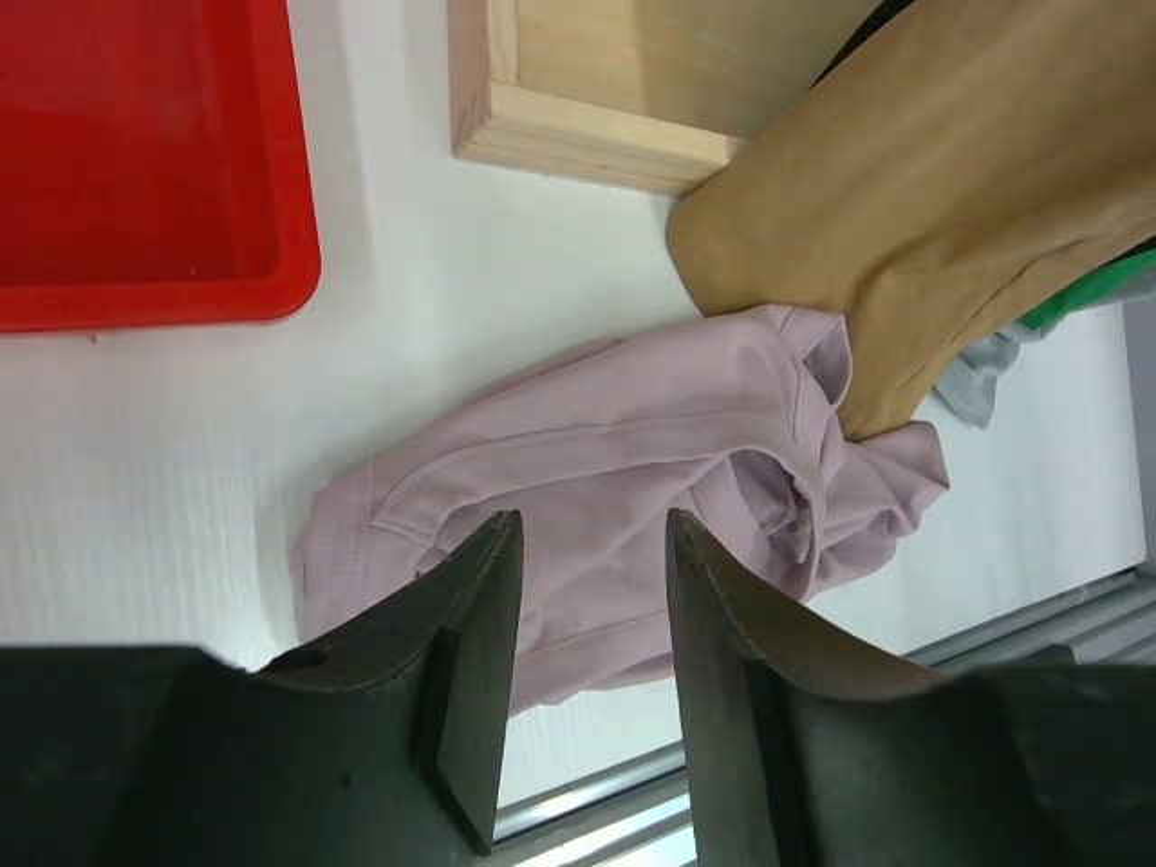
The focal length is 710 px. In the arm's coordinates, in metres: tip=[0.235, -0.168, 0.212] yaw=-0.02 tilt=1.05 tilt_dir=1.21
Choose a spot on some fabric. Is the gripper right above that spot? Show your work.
Fabric: pixel (705, 416)
Spot straight below the gripper: (401, 512)
Error right in the picture: about 0.157 m
Error up in the picture: about 0.048 m
Picture right, in the arm's axes = (cos(yaw), sin(yaw)) = (cos(-0.02), sin(-0.02)) = (1.000, -0.020)
Picture up, in the arm's axes = (-sin(yaw), cos(yaw)) = (0.020, 1.000)
Move = error right * picture right + error up * picture up = 0.157 * (1.000, -0.020) + 0.048 * (0.020, 1.000) = (0.158, 0.045) m
New position = tip + move = (0.235, -0.168) + (0.158, 0.045) = (0.393, -0.123) m
Length of the move = sqrt(0.158^2 + 0.045^2) = 0.164 m
Lined up (within 0.02 m)? 0.164 >= 0.02, so no
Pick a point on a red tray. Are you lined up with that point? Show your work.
Red tray: pixel (158, 199)
Spot straight below the gripper: (401, 512)
Error right in the picture: about -0.093 m
Error up in the picture: about 0.126 m
Picture right, in the arm's axes = (cos(yaw), sin(yaw)) = (cos(-0.02), sin(-0.02)) = (1.000, -0.020)
Picture up, in the arm's axes = (-sin(yaw), cos(yaw)) = (0.020, 1.000)
Move = error right * picture right + error up * picture up = -0.093 * (1.000, -0.020) + 0.126 * (0.020, 1.000) = (-0.090, 0.128) m
New position = tip + move = (0.235, -0.168) + (-0.090, 0.128) = (0.145, -0.040) m
Length of the move = sqrt((-0.090)^2 + 0.128^2) = 0.156 m
Lined up (within 0.02 m)? 0.156 >= 0.02, so no
